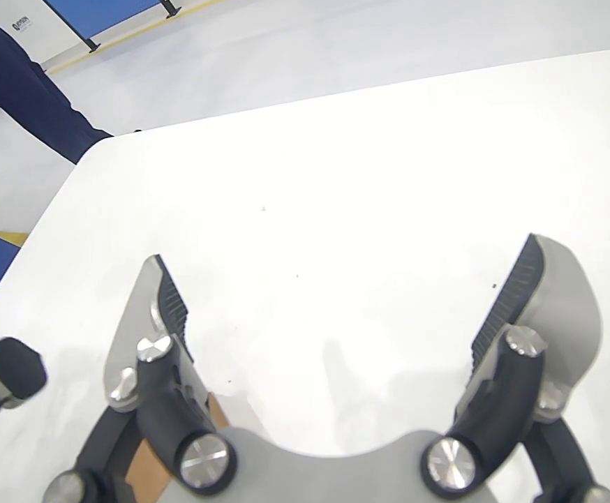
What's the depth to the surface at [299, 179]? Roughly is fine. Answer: Estimated at 389 mm.
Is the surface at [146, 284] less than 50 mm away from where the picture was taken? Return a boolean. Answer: false
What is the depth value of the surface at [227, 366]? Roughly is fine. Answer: Its depth is about 314 mm.
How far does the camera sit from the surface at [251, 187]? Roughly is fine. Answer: Approximately 420 mm.
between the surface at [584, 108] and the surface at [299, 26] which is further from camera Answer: I think the surface at [299, 26].
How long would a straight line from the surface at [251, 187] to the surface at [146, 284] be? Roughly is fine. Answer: approx 330 mm
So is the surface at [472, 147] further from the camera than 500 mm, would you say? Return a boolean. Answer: false
